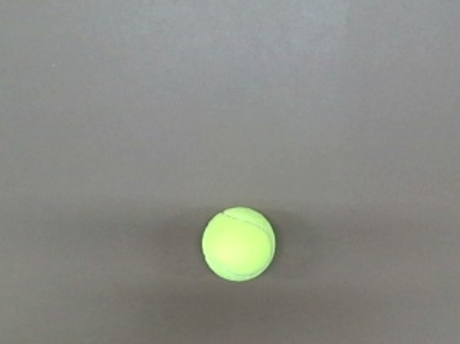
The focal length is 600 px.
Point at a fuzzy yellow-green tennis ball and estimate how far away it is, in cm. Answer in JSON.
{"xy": [238, 236], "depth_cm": 49.4}
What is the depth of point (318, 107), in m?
0.549
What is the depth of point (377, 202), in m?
0.563
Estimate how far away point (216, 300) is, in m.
0.576
